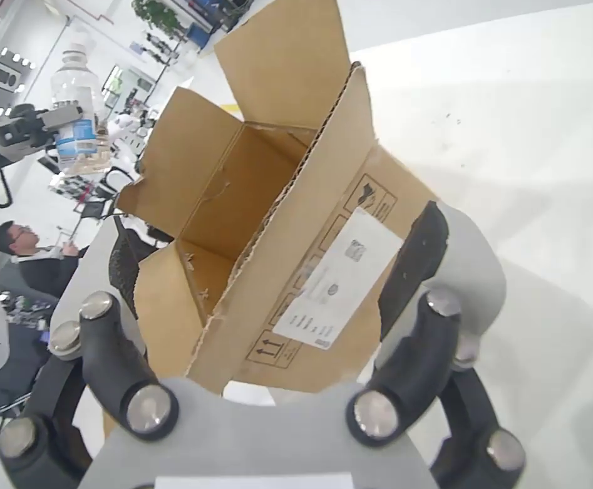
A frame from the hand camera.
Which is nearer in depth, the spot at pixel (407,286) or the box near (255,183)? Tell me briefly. Should be the spot at pixel (407,286).
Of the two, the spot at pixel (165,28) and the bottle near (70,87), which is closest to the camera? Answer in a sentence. It looks like the bottle near (70,87) is nearer.
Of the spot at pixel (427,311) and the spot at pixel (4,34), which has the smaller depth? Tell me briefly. the spot at pixel (427,311)
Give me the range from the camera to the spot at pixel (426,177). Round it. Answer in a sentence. The camera is 37 cm from the spot at pixel (426,177).
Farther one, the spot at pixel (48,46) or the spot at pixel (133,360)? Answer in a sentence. The spot at pixel (48,46) is farther.
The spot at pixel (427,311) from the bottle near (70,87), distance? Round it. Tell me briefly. About 49 cm apart.
